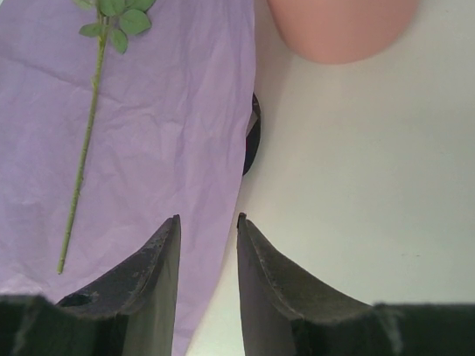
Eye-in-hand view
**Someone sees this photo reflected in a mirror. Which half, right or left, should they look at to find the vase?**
left

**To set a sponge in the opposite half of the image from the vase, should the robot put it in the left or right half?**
left

